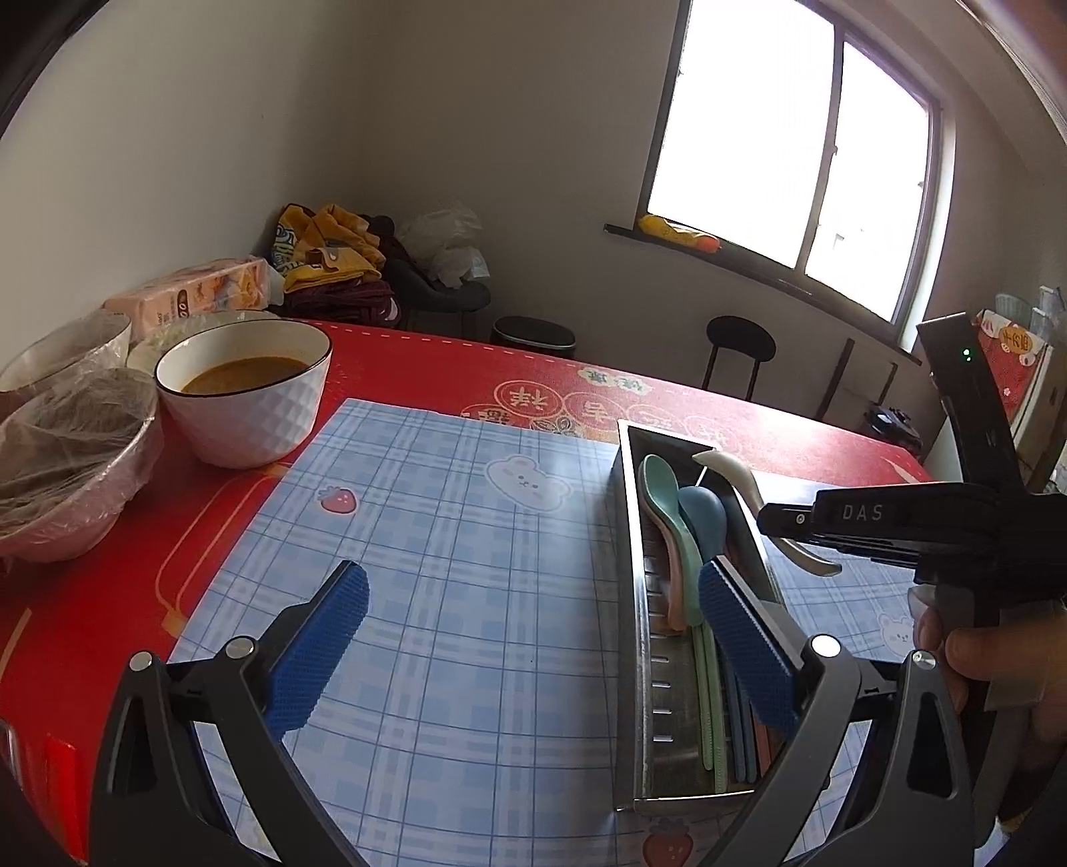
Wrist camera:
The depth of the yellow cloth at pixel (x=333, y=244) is seventy-three centimetres.
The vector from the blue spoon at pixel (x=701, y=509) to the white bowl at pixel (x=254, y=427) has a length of thirty centimetres.
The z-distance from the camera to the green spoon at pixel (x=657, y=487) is thirty centimetres.
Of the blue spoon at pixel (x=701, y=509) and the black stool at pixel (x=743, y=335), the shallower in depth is the blue spoon.
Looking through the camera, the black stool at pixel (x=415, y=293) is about eighty-six centimetres away.
